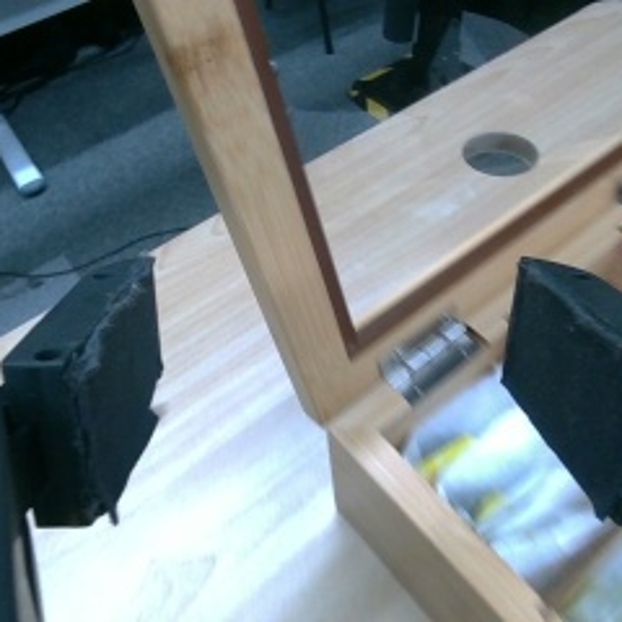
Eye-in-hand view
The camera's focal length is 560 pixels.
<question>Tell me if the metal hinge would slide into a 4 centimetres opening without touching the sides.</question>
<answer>yes</answer>
